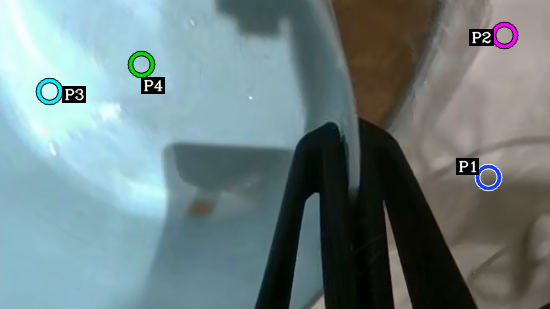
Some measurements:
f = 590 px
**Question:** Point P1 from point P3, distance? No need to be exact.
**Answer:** I get 410 mm.

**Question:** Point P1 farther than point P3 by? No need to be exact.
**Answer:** I'd say 324 mm.

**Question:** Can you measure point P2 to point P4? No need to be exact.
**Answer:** Looks like 380 mm.

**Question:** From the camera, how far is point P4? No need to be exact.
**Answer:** Around 172 mm.

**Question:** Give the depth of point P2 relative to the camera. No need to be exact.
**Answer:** It's roughly 470 mm from the lens.

